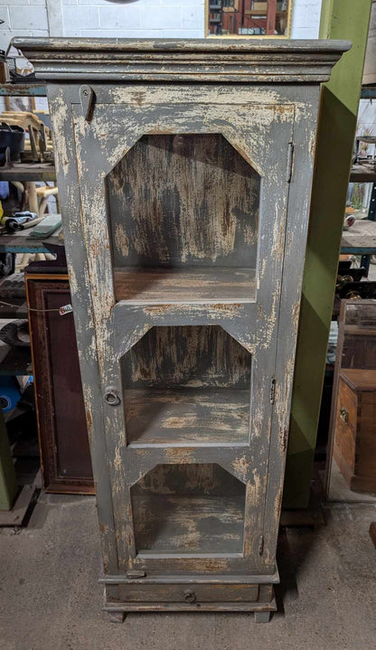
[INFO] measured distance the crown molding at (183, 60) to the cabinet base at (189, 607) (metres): 1.64
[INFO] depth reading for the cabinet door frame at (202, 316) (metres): 1.66
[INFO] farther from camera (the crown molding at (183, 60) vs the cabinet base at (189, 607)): cabinet base
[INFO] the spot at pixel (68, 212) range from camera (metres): 1.55
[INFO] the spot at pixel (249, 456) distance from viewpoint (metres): 1.82
